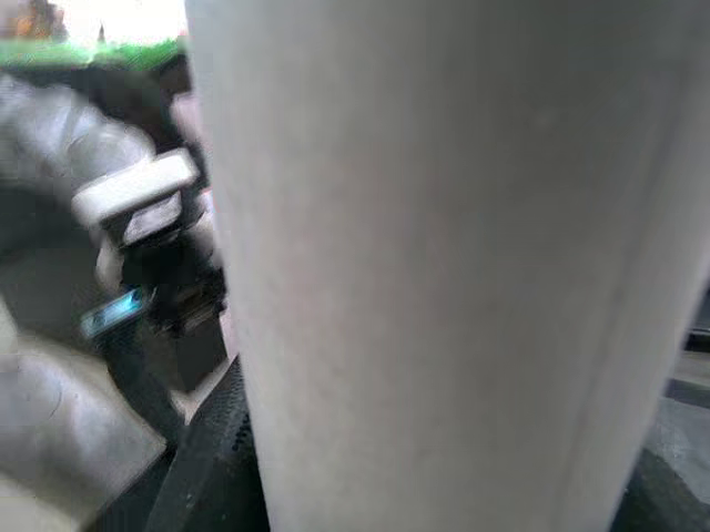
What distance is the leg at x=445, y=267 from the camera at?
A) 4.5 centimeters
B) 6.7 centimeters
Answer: A)
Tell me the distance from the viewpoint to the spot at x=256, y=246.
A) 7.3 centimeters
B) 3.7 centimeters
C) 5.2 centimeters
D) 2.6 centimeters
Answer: C)
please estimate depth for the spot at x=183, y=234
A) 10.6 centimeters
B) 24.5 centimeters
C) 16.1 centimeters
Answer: B)
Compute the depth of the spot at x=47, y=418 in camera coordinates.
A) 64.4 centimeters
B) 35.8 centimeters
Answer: B)
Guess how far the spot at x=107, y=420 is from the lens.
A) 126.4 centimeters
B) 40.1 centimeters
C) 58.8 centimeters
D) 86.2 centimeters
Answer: B)
